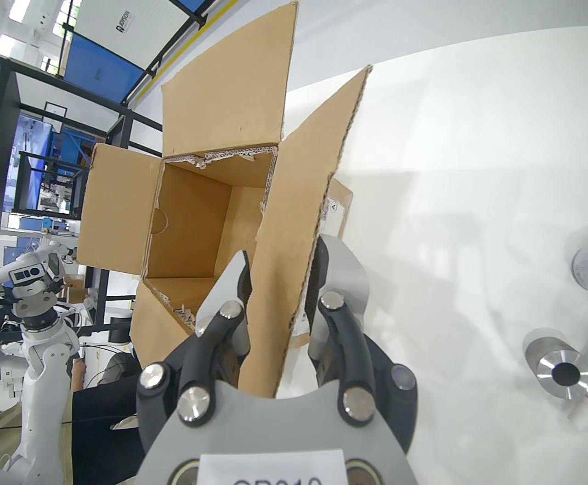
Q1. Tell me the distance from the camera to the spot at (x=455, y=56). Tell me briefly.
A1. Estimated at 9.9 inches.

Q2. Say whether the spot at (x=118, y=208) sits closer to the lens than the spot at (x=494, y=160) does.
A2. no

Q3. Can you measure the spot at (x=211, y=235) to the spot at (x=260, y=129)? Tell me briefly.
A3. Close to 13.4 inches.

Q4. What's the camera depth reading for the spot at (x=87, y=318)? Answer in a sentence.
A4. Its depth is about 29.9 inches.

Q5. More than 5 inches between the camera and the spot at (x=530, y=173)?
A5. yes

